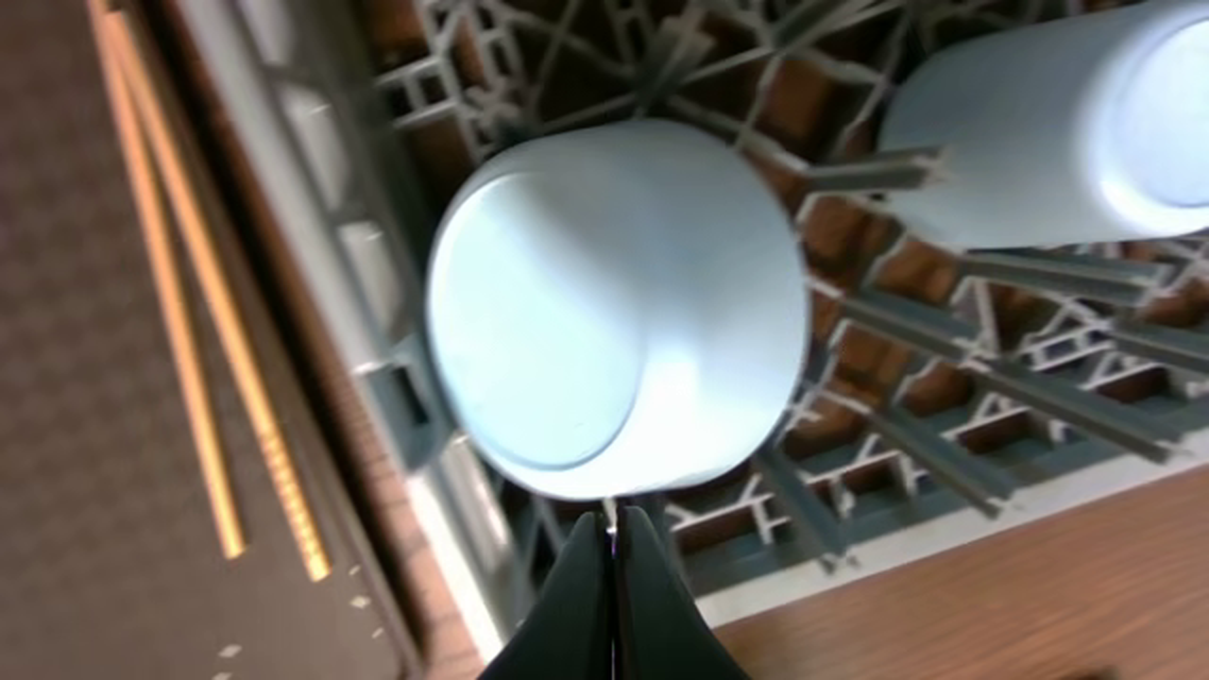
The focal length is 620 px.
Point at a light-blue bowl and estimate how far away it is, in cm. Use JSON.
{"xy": [605, 310], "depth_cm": 14.9}
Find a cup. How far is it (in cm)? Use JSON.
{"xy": [1058, 131], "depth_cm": 15.2}
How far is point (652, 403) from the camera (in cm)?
14.7
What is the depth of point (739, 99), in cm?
23.4
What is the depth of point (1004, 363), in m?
0.248
